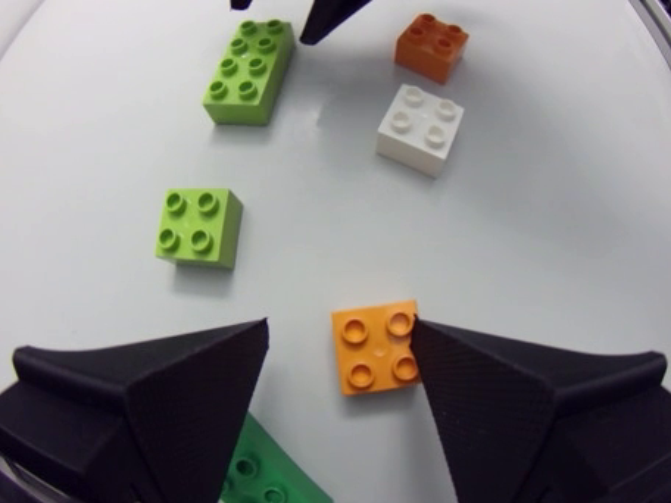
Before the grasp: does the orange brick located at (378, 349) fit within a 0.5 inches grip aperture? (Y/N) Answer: N
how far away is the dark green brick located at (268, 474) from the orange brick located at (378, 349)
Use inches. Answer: 2.6
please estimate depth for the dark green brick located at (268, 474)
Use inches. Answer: 4.1
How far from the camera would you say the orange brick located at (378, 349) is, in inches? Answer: 4.5
